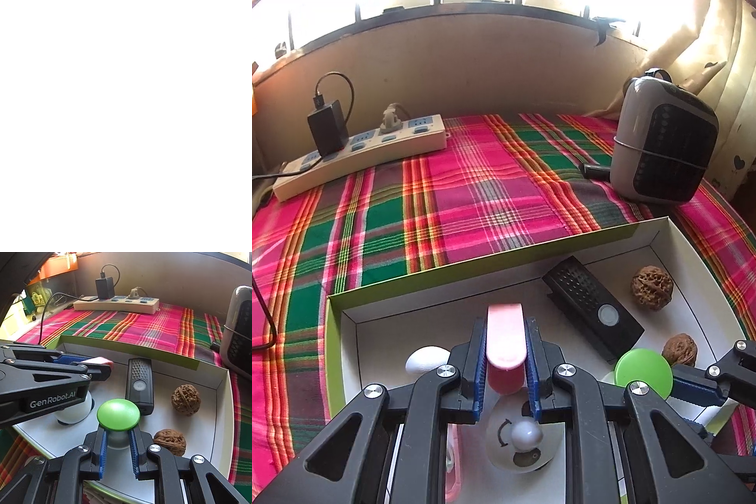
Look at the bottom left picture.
From the viewpoint, the larger walnut at <186, 399> is farther than the smaller walnut at <170, 441> by approximately 0.9 in.
The camera depth at the round button at <139, 383> is 5.5 in.
The image puts the green cap at <118, 414> at a depth of 4.2 in.
The range from the camera to the surface at <74, 392> is 3.5 in.
Measured from the camera, the farther of the surface at <75, 345> and the surface at <102, 424> is the surface at <75, 345>.
Behind the surface at <72, 398>, at a greater camera distance, sits the surface at <114, 452>, by 1.0 in.
The surface at <134, 263> lies at a distance from the green cap at <118, 414> of about 20.1 in.
